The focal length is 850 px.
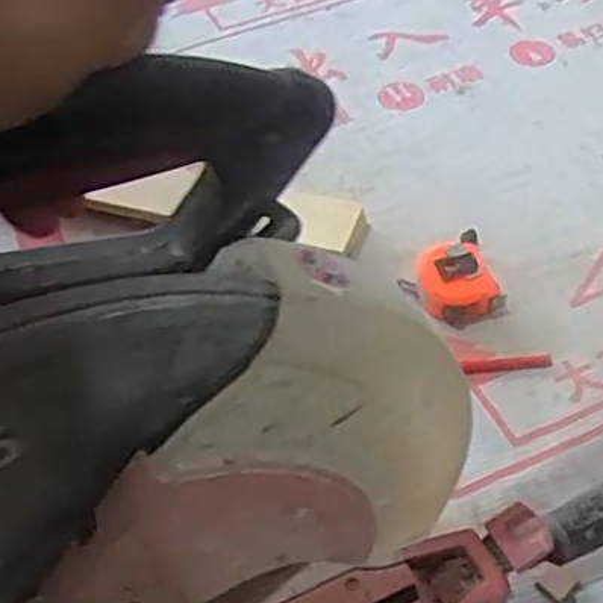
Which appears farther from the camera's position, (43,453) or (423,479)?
(423,479)

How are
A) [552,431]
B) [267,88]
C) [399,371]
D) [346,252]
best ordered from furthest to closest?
[346,252] > [552,431] > [267,88] > [399,371]

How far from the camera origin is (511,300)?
0.76m

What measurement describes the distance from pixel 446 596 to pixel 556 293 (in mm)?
326

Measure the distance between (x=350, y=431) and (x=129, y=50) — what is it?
0.15m

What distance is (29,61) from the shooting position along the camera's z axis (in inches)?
10.58

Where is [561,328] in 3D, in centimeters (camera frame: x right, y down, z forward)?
(22.5, 2.3, 74.0)

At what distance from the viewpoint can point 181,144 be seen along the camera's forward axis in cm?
33.1

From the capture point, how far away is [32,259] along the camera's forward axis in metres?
0.36

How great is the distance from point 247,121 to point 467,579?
345 mm

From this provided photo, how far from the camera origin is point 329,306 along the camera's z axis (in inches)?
10.38

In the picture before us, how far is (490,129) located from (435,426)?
649mm

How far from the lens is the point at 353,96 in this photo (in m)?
0.96

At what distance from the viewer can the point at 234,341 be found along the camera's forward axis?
0.27 m

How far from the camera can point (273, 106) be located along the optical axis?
13.33 inches

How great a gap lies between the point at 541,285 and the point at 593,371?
9.9 centimetres

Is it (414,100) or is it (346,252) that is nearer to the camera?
(346,252)

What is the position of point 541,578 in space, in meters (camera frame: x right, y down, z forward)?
(0.165, 0.190, 0.592)

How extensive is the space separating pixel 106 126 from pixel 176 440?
0.12 metres

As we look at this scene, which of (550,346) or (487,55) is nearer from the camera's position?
(550,346)

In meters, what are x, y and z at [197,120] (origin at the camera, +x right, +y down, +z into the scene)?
(-0.040, -0.070, 0.328)

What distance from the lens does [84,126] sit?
0.31 metres

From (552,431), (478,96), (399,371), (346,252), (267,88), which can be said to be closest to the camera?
(399,371)
